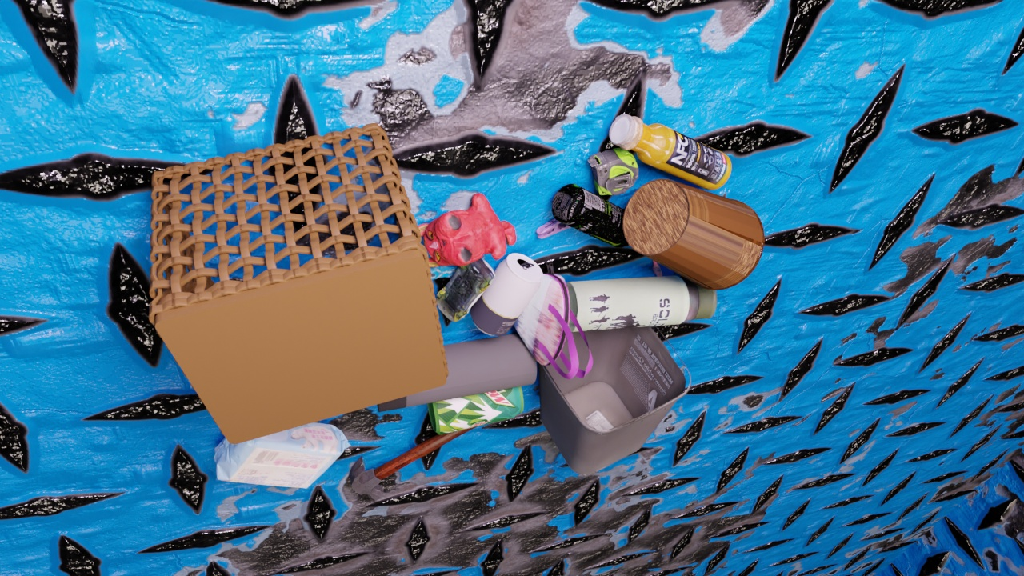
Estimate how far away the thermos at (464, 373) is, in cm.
110.9
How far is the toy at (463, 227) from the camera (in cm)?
94.3
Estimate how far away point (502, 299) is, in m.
1.000
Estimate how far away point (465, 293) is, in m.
0.984
